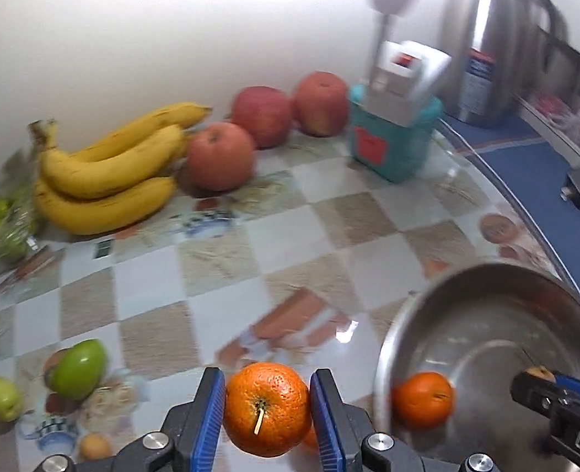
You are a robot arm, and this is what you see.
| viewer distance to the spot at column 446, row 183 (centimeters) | 34.8 |
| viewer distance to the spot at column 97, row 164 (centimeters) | 30.0 |
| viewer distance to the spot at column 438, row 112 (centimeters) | 30.2 |
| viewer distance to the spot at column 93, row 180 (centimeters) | 29.5 |
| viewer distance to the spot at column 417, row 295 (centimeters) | 22.9 |
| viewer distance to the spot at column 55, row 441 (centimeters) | 19.0 |
